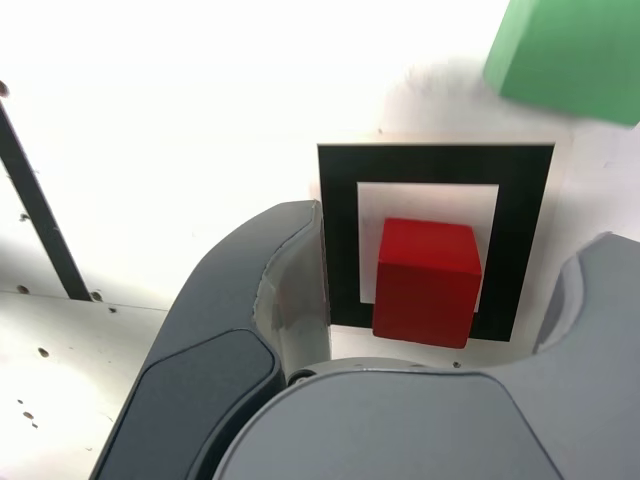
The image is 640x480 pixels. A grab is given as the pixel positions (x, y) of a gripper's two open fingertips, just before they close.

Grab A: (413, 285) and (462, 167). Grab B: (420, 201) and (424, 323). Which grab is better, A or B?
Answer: B

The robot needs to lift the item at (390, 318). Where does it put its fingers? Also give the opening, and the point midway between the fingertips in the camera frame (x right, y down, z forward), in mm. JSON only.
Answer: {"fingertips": [[358, 260], [492, 276]], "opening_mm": 62, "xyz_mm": [51, 13, 185]}

